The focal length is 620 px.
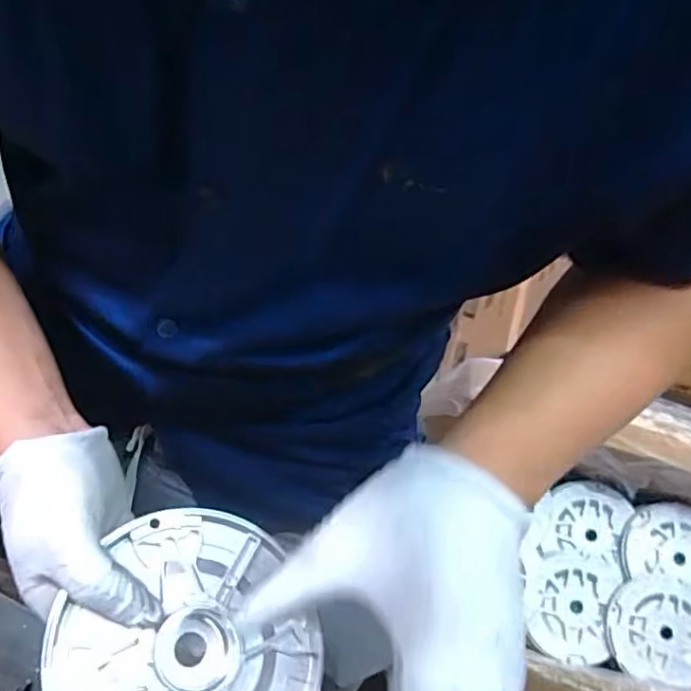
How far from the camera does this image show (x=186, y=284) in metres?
0.317

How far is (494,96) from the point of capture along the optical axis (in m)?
0.229

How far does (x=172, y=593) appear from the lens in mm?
301

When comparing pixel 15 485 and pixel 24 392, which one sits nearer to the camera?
pixel 15 485

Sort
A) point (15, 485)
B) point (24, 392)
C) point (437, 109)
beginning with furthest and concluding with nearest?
point (24, 392) > point (15, 485) > point (437, 109)

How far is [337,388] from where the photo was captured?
470mm

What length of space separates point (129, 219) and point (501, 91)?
0.577ft

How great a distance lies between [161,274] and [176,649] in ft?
0.637

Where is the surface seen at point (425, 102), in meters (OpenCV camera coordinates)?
(0.025, -0.083, 0.229)

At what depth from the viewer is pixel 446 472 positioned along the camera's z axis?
283 millimetres

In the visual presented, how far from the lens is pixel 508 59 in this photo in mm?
218

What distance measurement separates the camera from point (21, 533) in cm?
27.0

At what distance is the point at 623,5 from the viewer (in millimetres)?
208

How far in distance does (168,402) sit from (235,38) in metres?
0.297

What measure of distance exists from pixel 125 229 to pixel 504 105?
183mm

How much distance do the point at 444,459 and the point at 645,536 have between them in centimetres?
67.0

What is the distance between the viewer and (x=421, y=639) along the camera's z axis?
0.790ft

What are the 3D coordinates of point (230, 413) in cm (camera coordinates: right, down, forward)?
(-8.9, 5.3, 46.1)

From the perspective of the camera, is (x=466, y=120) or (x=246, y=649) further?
(x=246, y=649)

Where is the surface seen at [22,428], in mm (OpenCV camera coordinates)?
(-168, 43, 298)

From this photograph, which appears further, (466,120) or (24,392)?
(24,392)

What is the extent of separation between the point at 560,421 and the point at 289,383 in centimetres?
21.2

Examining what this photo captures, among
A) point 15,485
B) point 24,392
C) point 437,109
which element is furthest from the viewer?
point 24,392
